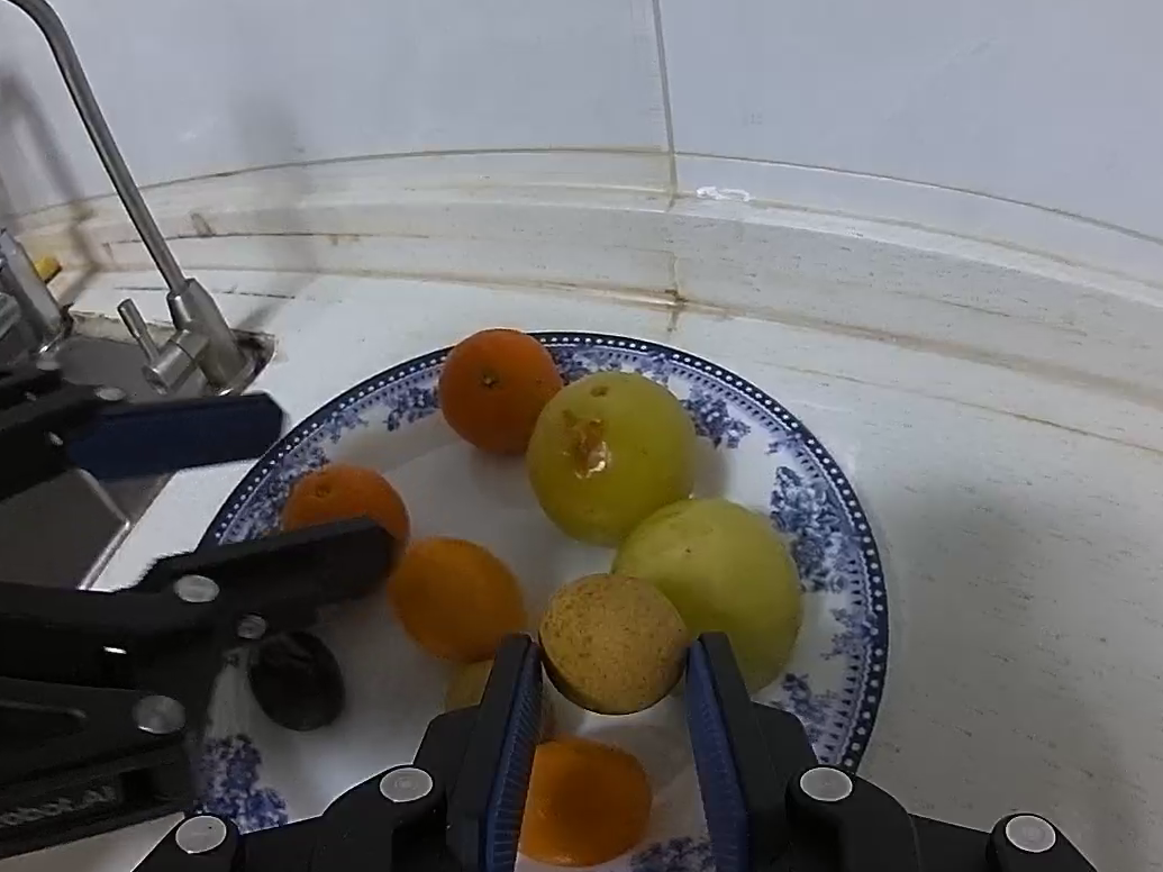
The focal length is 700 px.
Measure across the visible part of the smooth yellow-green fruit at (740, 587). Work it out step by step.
Physical size ≈ 4.3 cm
Edge pixels: (653, 515), (798, 636)
Size in the image = √((798 - 653)² + (636 - 515)²) = 189 px
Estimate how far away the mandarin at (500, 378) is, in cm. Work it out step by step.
Physical size ≈ 3.9 cm
Edge pixels: (465, 439), (527, 334)
Size in the image = √((527 - 465)² + (439 - 334)²) = 122 px
Depth = focal length × physical size / size in the image = 700 × 3.9 / 122 = 22.4 cm
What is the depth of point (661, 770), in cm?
15.1
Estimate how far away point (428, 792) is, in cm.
7.4
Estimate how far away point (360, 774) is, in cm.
15.9
